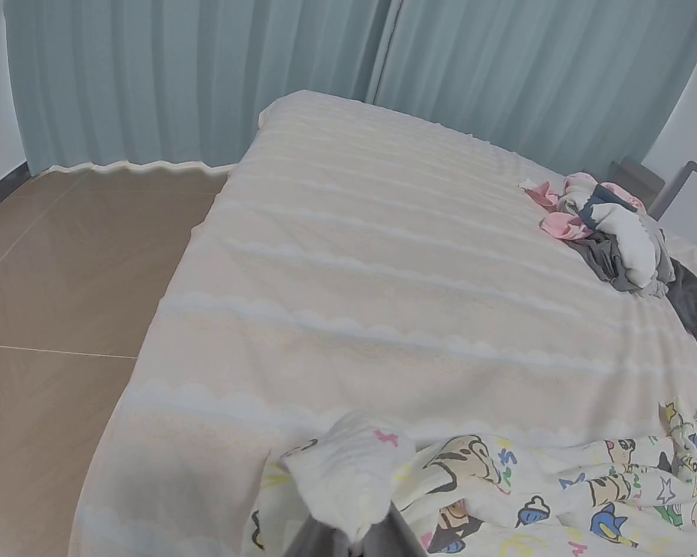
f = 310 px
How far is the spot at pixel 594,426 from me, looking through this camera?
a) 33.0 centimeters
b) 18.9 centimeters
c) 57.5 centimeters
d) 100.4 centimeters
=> b) 18.9 centimeters
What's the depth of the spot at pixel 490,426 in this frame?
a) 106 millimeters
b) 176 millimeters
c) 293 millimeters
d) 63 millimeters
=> b) 176 millimeters
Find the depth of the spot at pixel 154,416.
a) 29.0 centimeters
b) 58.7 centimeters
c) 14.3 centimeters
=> c) 14.3 centimeters
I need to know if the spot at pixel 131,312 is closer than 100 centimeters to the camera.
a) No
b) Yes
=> b) Yes
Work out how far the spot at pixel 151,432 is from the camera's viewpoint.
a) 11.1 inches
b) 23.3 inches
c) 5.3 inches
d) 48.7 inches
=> c) 5.3 inches
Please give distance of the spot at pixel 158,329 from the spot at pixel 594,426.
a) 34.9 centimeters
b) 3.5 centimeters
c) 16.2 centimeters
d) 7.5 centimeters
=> a) 34.9 centimeters
